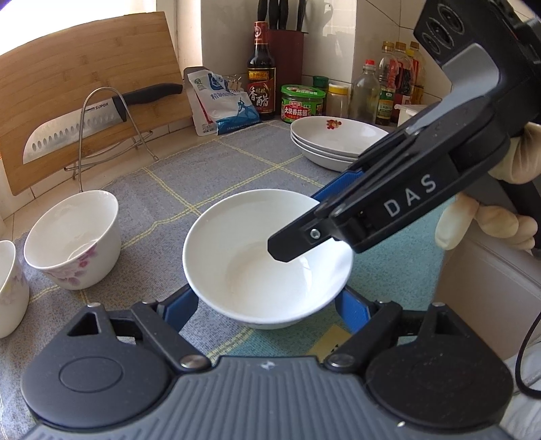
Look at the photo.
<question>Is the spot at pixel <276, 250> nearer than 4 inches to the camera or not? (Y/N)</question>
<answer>N</answer>
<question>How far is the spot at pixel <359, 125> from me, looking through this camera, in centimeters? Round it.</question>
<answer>43 centimeters</answer>
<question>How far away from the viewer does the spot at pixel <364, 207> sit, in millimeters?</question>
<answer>82 millimeters</answer>
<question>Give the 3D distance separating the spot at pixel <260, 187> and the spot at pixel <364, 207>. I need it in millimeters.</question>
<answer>245 millimeters</answer>
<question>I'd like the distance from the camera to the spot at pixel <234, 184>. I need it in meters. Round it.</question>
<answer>0.33 meters</answer>
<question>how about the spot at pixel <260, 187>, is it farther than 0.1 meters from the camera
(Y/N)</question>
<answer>Y</answer>
